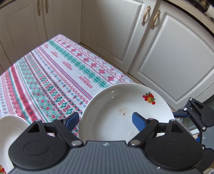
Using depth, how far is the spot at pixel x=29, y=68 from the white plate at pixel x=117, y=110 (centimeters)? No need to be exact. 26
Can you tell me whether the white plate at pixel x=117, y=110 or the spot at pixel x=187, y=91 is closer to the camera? white plate at pixel x=117, y=110
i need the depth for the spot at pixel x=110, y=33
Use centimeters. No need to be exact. 71
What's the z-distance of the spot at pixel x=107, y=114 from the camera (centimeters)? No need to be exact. 17
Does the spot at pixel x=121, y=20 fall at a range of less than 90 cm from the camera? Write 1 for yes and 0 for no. 1
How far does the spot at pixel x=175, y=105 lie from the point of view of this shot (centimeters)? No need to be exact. 70
